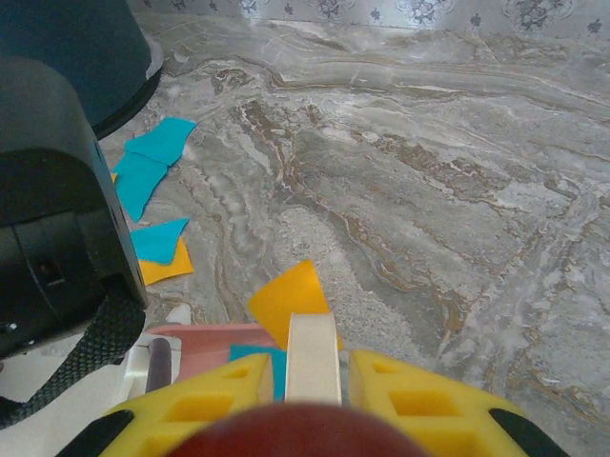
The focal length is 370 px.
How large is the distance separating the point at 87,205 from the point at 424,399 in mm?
78

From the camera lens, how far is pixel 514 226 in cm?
28.8

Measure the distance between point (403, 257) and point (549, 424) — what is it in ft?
0.44

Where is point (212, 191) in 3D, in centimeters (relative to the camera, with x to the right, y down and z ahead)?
(-8.8, -3.5, 34.8)

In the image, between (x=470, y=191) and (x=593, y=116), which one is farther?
(x=593, y=116)

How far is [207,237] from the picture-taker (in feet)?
1.05

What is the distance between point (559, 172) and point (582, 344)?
0.479 feet

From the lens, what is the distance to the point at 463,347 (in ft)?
0.80

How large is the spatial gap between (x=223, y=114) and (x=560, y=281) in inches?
13.72

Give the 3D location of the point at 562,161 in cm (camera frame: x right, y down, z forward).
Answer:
(21.9, -5.8, 31.5)

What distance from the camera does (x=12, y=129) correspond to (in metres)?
0.07

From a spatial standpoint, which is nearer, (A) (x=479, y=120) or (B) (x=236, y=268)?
(B) (x=236, y=268)

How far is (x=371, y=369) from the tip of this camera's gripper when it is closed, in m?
0.02

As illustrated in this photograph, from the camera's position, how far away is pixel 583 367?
228 millimetres

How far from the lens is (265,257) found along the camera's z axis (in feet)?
0.99

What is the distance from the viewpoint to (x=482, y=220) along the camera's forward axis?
294 mm

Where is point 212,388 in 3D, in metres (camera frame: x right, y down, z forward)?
(-0.018, 0.031, 0.073)

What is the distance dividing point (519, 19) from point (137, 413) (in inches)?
19.84

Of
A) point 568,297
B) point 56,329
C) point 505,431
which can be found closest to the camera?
point 505,431

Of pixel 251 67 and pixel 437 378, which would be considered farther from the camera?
pixel 251 67

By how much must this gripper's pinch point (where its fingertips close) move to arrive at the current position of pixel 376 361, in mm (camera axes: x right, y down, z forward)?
(15, -6, -10)

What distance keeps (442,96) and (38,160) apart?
1.258 feet

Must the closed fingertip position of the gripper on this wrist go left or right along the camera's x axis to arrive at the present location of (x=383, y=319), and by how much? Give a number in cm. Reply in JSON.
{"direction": "right", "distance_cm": 5.3}

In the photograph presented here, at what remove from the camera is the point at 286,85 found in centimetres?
42.2

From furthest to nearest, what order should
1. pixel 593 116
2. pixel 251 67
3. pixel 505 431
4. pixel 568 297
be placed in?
1. pixel 251 67
2. pixel 593 116
3. pixel 568 297
4. pixel 505 431

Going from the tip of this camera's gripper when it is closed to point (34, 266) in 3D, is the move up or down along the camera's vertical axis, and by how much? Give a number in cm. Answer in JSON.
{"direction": "up", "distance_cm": 2.8}

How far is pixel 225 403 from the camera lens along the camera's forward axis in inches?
2.74
